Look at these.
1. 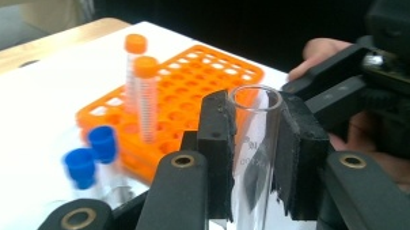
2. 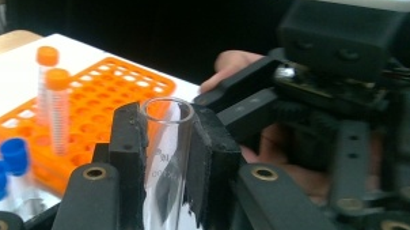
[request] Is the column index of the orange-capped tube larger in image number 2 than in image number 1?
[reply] no
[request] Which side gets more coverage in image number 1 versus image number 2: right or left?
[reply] left
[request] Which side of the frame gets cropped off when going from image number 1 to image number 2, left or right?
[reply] left
